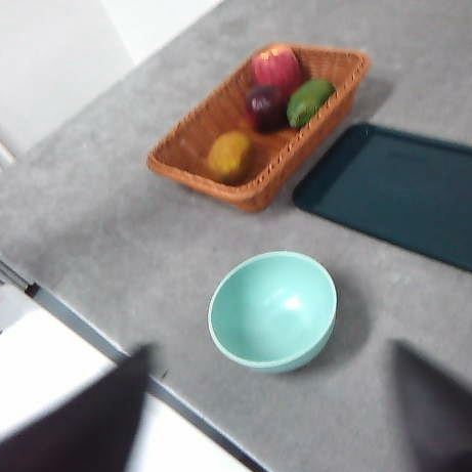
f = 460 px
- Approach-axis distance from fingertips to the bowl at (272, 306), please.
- 30.5 cm
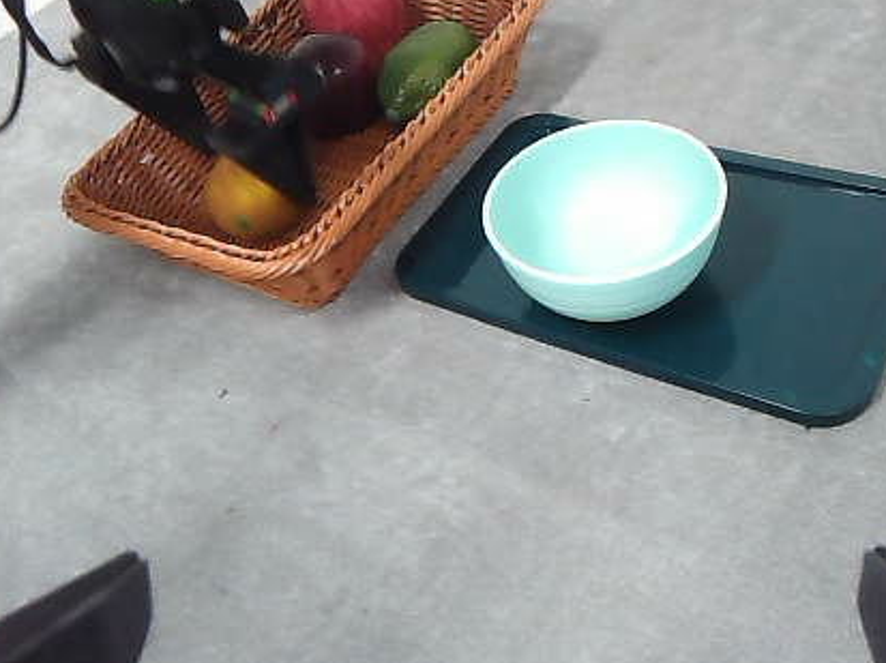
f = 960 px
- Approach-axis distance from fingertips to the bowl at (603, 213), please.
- 40.9 cm
